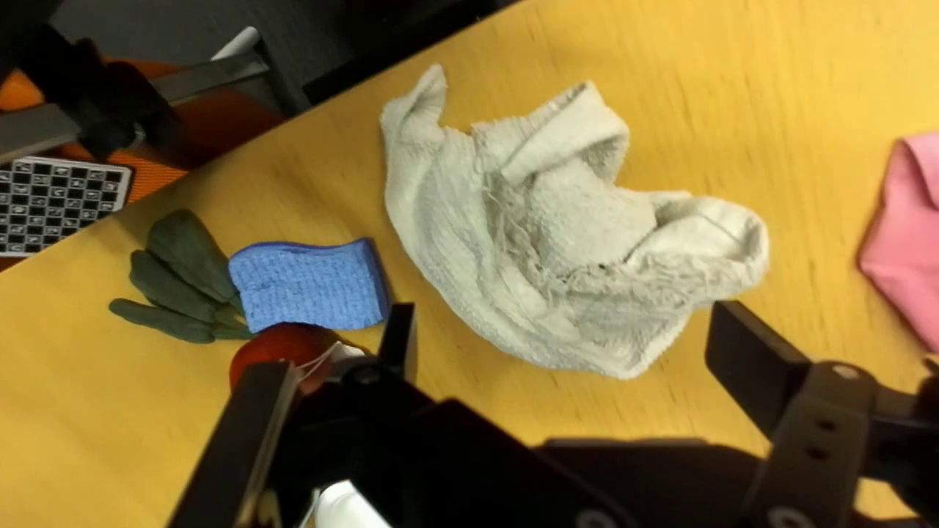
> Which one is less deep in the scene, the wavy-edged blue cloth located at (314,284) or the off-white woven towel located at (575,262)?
The nearer one is the off-white woven towel.
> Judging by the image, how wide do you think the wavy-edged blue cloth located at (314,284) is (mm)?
I'd put it at 59mm.
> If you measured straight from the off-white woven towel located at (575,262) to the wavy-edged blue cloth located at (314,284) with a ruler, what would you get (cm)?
It comes to 20.7cm.
